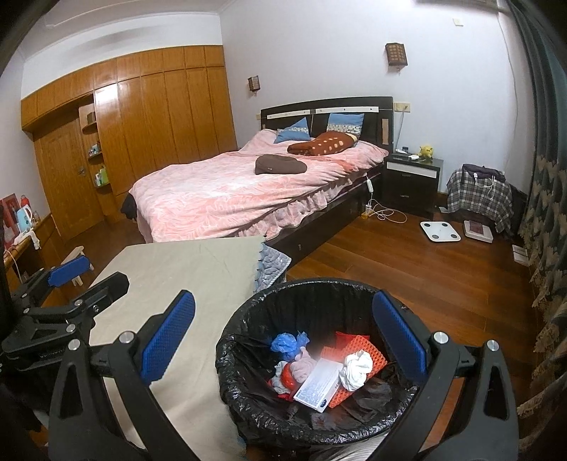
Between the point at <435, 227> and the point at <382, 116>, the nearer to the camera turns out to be the point at <435, 227>.
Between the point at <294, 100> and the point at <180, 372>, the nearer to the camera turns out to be the point at <180, 372>.
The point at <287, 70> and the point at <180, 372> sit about 3.1 m from each other.
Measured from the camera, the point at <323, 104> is 2.1 m away.
